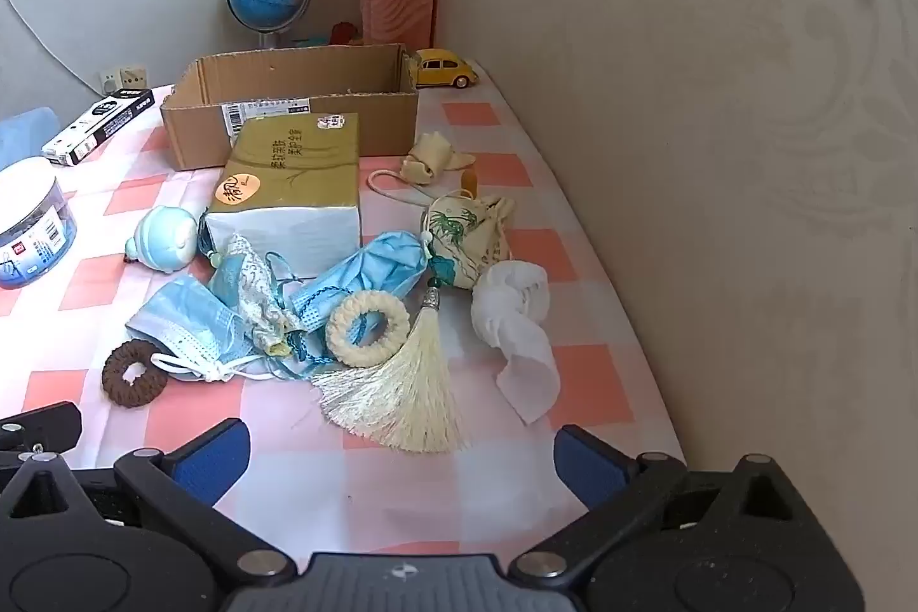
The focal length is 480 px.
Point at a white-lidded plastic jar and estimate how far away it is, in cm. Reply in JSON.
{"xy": [19, 231], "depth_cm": 27.7}
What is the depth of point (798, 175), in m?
0.15
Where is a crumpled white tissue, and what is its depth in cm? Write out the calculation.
Position in the image: (513, 318)
Endpoints: (505, 260), (524, 422)
Size in pixels = sqrt((524 - 505)^2 + (422 - 260)^2) = 163 px
Actual size: about 9.4 cm
Depth = focal length * actual size / size in pixels = 480 * 9.4 / 163 = 27.7 cm
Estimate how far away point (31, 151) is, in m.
0.71
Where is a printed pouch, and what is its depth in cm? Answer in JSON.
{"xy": [467, 236], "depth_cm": 29.4}
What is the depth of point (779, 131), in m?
0.16
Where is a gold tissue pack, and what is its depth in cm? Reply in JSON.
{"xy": [292, 178], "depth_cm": 28.6}
